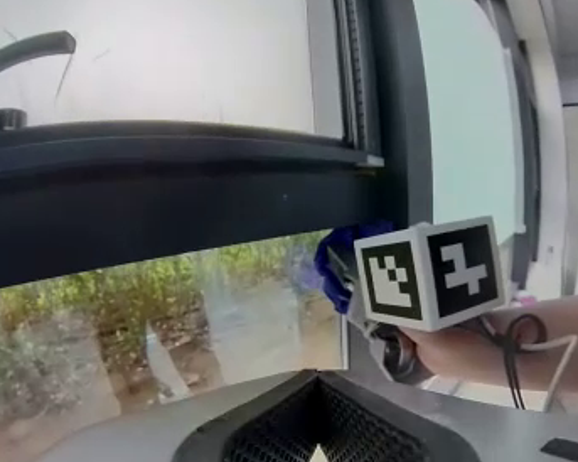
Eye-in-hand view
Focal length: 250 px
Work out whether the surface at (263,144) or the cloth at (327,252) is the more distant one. the cloth at (327,252)
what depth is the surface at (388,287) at 169 mm
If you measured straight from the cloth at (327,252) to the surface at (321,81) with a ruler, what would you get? 234 mm
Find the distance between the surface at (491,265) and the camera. 140 mm
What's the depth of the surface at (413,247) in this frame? 143 mm
